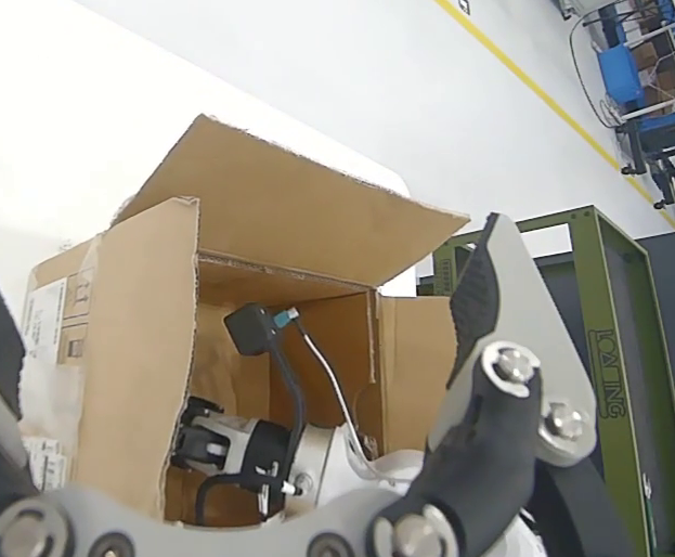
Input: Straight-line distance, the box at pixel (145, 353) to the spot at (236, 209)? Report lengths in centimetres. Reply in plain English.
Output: Approximately 13.3 cm.
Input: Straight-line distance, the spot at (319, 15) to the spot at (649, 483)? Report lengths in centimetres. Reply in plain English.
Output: Approximately 171.9 cm.
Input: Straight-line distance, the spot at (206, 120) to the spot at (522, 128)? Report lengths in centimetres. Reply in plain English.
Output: Approximately 333.8 cm.
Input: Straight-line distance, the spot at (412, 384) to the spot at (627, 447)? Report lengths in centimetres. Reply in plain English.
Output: Approximately 68.1 cm.
